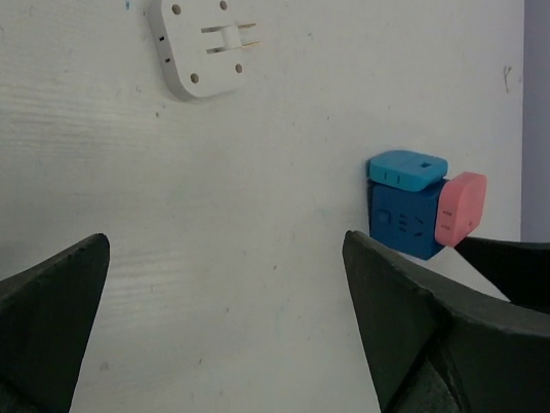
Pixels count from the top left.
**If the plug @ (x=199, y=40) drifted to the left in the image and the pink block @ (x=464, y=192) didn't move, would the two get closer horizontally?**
no

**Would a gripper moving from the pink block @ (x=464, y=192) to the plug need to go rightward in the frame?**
no

